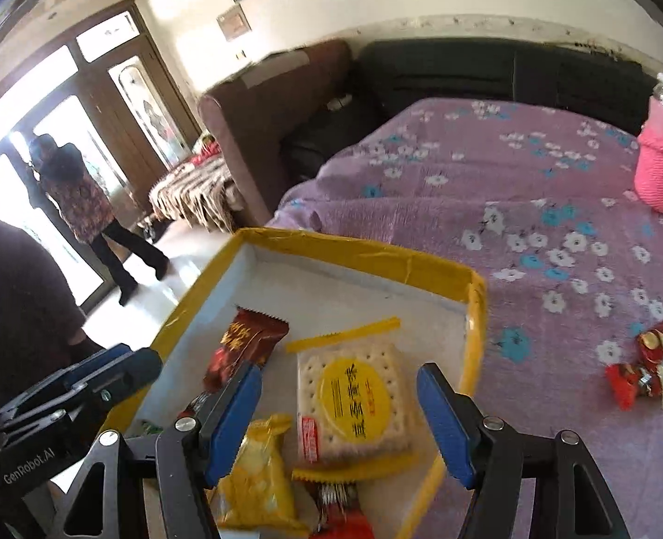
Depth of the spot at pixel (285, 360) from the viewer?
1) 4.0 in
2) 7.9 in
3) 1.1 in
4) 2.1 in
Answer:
2)
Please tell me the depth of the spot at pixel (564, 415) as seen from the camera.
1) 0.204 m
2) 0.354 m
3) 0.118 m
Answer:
3)
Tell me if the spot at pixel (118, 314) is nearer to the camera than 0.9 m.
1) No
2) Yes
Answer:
1)
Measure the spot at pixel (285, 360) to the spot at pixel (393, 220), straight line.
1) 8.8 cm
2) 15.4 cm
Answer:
2)
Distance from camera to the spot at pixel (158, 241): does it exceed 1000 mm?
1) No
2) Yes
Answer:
2)
